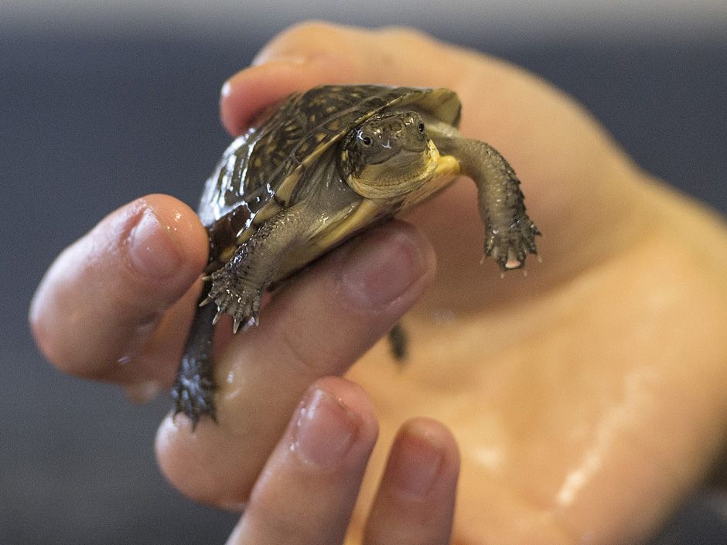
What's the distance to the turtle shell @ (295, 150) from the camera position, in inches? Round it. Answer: 6 in.
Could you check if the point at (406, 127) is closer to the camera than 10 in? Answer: Yes.
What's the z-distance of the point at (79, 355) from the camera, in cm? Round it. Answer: 19 cm.
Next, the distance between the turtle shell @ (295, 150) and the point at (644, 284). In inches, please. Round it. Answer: 4 in.
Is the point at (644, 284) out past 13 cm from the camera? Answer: Yes.
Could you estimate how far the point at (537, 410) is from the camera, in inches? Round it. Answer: 9 in.
